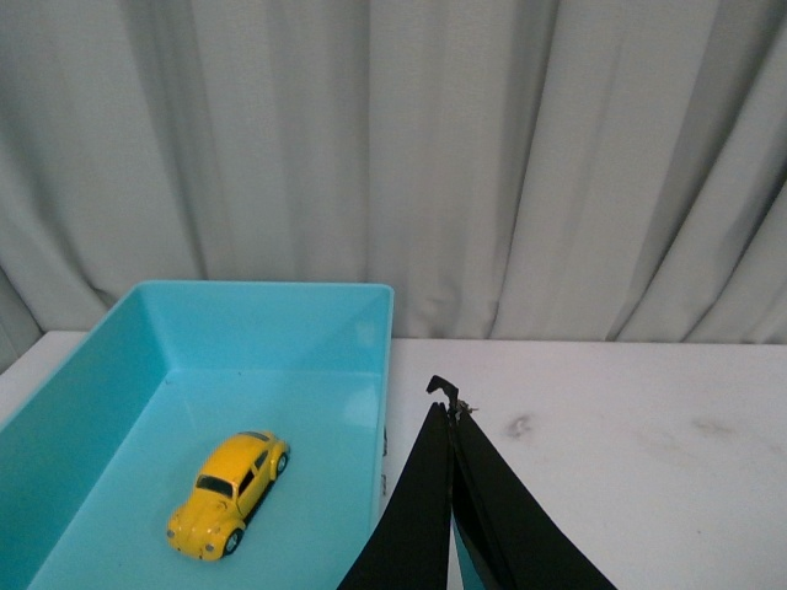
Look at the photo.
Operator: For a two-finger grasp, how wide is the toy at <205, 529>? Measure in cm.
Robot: Close to 4.6 cm.
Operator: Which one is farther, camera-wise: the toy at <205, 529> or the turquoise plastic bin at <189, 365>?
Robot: The turquoise plastic bin is the farther one.
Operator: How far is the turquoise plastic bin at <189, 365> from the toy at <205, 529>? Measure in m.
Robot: Looks like 0.220 m.
